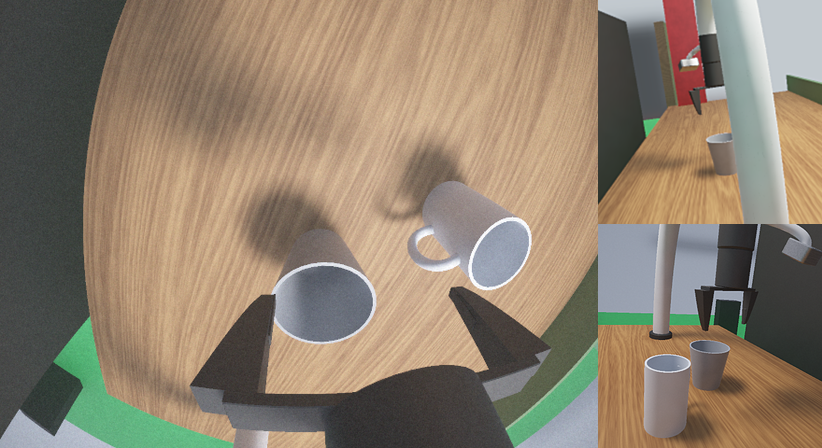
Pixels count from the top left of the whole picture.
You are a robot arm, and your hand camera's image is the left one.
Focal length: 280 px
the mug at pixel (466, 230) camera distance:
203 millimetres
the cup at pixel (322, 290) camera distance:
304 millimetres
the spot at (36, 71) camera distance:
252 millimetres
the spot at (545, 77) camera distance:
214 millimetres
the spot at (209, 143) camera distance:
269 millimetres
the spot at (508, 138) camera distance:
251 millimetres
